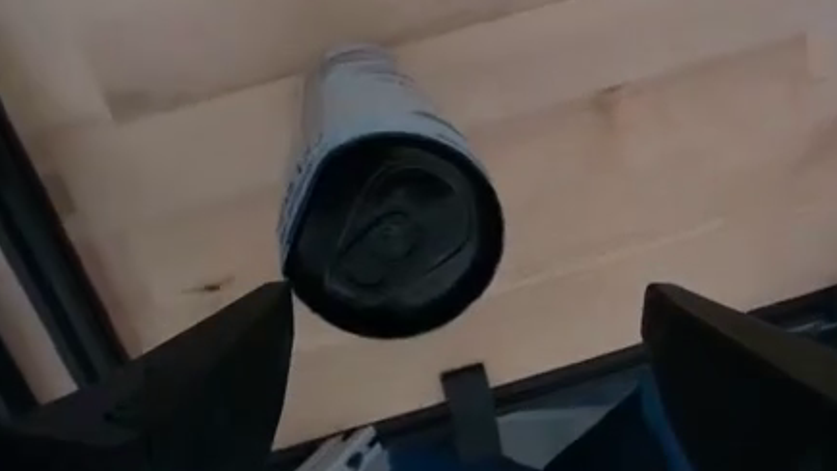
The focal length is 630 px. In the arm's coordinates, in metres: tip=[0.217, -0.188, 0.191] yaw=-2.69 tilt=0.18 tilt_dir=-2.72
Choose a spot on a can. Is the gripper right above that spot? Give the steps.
Can: at (392, 228)
Spot straight below the gripper: (434, 221)
Gap right in the image ~ -0.010 m
Gap up in the image ~ -0.001 m
Image right, in the arm's axes = (cos(yaw), sin(yaw)) = (cos(-2.69), sin(-2.69)) = (-0.900, -0.436)
Image up, in the arm's axes = (-sin(yaw), cos(yaw)) = (0.436, -0.900)
Move = gap right * image right + gap up * image up = -0.010 * (-0.900, -0.436) + (-0.001) * (0.436, -0.900) = (0.009, 0.005) m
Target = tip + move = (0.217, -0.188) + (0.009, 0.005) = (0.226, -0.183) m
Distance to move = sqrt(0.009**2 + 0.005**2) = 0.010 m
Lined up (within 0.02 m)? 0.010 < 0.02, so yes
